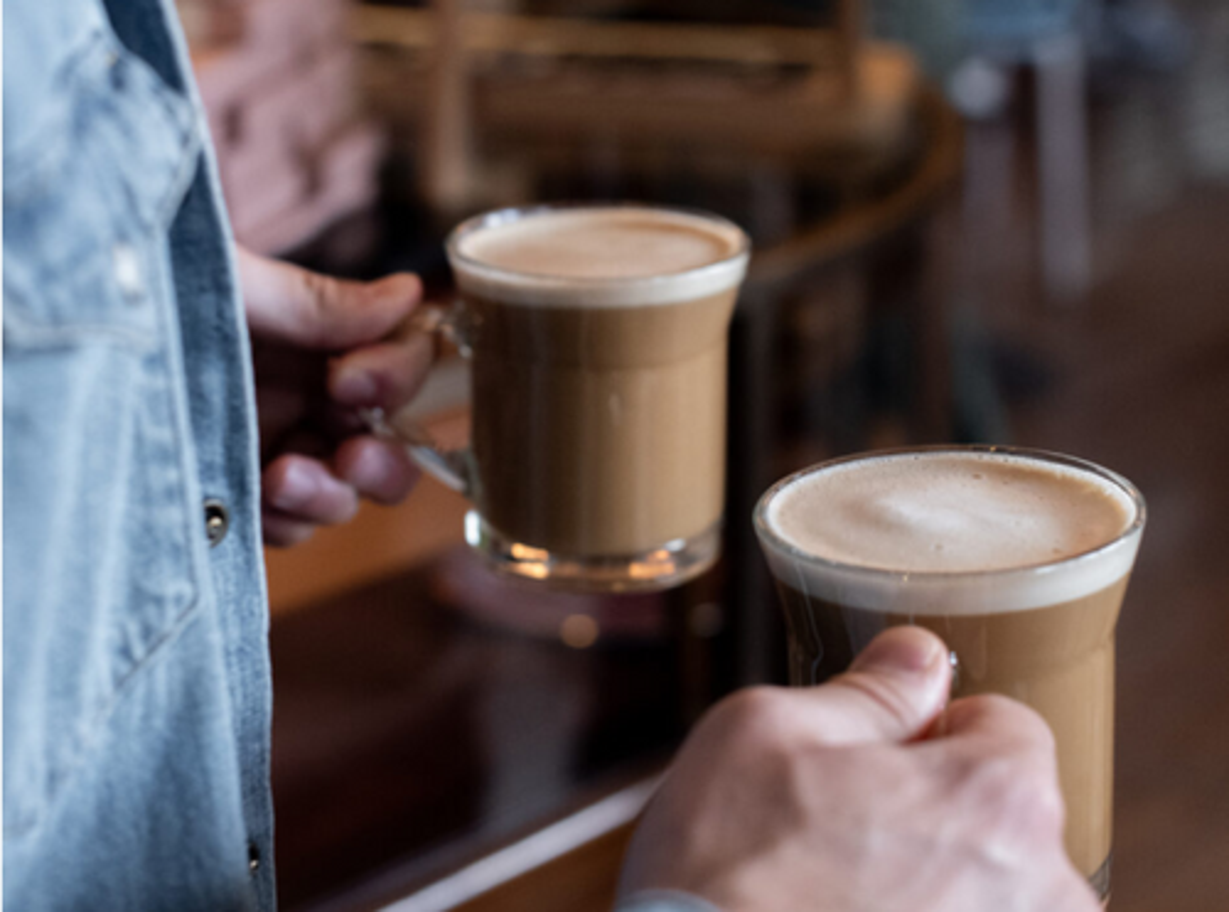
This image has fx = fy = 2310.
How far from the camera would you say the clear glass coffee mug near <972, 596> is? 19.5 inches
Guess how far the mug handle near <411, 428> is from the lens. 26.1 inches
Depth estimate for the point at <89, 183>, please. 18.9 inches
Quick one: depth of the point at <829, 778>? 17.4 inches
